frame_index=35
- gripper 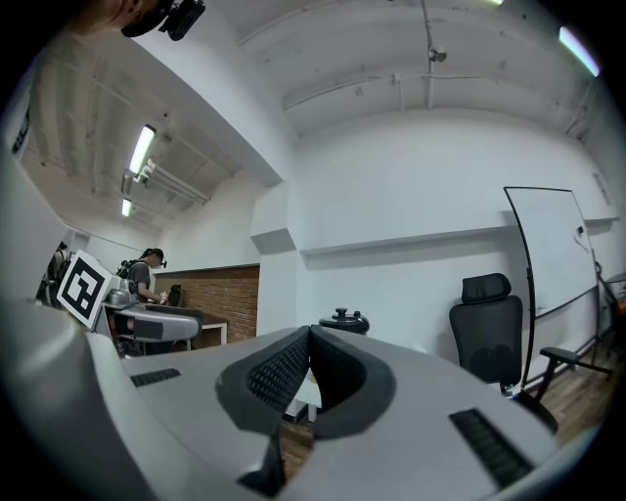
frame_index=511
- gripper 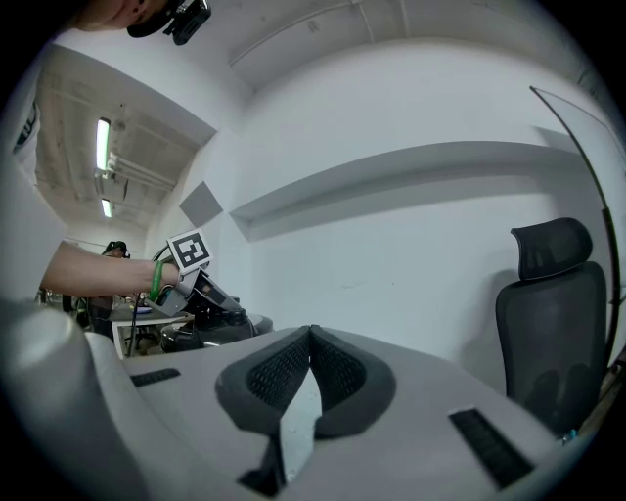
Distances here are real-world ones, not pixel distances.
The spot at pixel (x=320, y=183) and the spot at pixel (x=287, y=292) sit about twenty inches from each other.
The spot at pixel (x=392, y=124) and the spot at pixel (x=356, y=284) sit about twenty-five inches from each other.
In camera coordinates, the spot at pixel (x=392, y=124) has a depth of sixteen inches.
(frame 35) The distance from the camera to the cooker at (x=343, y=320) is twenty-six inches.
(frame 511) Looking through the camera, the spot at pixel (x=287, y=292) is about twenty-seven inches away.
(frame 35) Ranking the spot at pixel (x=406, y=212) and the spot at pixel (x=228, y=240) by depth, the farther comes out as the spot at pixel (x=228, y=240).
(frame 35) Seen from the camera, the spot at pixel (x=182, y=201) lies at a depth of one hundred four inches.
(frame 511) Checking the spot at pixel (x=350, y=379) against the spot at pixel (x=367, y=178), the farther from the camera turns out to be the spot at pixel (x=367, y=178).
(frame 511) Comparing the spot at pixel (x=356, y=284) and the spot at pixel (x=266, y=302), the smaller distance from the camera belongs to the spot at pixel (x=356, y=284).
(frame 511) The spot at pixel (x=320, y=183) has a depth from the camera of twenty-three inches.
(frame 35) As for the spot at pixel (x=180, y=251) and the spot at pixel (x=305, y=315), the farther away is the spot at pixel (x=180, y=251).
